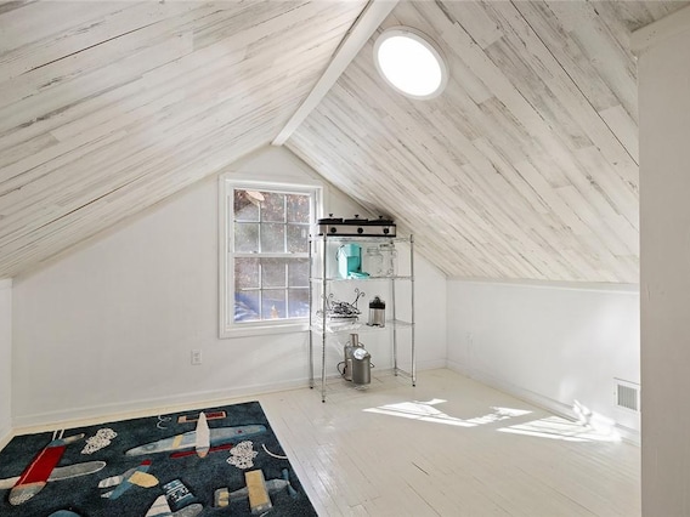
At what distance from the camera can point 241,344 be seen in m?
3.19

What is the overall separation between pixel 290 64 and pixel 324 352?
2326mm

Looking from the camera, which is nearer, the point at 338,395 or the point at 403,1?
the point at 403,1

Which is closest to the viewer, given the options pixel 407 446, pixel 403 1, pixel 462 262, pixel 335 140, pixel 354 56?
pixel 403 1

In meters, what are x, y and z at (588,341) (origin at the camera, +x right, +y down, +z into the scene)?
(1.68, 0.58, 2.56)

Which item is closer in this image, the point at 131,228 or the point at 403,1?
the point at 403,1

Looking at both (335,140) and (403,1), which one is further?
(335,140)

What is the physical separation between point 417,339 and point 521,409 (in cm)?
121

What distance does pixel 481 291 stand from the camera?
3515mm

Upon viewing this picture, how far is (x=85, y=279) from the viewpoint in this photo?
109 inches

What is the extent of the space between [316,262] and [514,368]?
6.43ft

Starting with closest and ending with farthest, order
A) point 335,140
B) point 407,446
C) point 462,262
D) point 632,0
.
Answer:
point 632,0, point 407,446, point 335,140, point 462,262

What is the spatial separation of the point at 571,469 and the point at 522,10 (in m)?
2.22

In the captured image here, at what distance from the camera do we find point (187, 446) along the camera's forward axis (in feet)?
7.53

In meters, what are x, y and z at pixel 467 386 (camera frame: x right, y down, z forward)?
(1.10, 1.16, 3.35)

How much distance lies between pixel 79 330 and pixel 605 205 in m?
3.42

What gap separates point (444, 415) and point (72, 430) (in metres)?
2.57

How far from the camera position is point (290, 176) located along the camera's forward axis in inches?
133

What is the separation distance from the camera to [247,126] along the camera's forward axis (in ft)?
7.43

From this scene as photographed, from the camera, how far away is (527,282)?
3027mm

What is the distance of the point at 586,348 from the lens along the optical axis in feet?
8.47

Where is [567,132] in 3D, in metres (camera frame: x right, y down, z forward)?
(0.94, -0.53, 1.56)

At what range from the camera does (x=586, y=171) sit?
5.52ft
